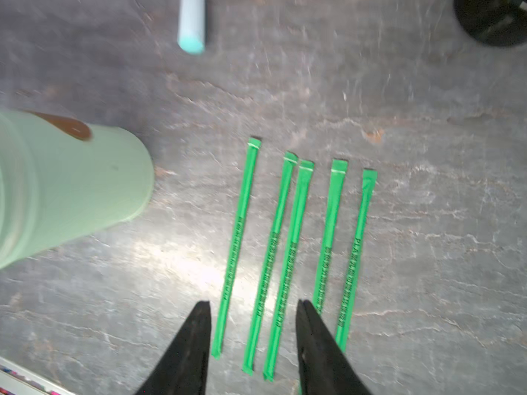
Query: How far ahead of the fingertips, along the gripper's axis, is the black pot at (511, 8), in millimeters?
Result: around 170 mm
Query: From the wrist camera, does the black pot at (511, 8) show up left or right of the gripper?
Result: right
